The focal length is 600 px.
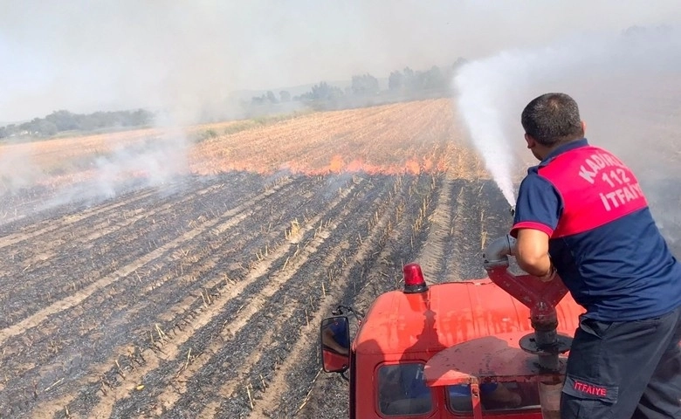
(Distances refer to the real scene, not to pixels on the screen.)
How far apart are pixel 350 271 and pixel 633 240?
750cm

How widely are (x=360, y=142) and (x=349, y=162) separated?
18.8 feet

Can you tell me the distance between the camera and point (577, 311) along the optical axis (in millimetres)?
2861

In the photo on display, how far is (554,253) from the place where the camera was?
6.92ft

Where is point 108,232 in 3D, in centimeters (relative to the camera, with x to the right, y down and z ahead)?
(-527, 53, 1362)

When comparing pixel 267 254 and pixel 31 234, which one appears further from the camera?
pixel 31 234

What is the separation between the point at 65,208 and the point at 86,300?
28.1 ft

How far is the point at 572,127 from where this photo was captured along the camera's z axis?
7.07 feet

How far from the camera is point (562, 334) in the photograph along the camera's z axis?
8.04 feet

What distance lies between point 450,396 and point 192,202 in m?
14.1

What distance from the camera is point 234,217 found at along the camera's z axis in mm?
13805

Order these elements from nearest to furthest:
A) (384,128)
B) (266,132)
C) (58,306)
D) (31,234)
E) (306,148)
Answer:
1. (58,306)
2. (31,234)
3. (306,148)
4. (384,128)
5. (266,132)

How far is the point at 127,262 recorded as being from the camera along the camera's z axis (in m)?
11.3

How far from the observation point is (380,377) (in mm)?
2771

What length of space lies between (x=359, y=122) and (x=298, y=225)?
76.6ft

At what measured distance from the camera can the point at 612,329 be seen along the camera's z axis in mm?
2021

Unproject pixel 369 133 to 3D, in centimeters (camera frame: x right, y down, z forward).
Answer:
(138, -361, 2836)

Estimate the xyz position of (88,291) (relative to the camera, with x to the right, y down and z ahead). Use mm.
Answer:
(-4186, 1357, 9969)

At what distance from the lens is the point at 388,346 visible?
2.79 meters

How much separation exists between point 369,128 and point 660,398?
28704 millimetres

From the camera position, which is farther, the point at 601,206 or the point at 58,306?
the point at 58,306

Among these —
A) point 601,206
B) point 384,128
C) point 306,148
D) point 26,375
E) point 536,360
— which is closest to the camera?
point 601,206

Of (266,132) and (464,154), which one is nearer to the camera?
(464,154)
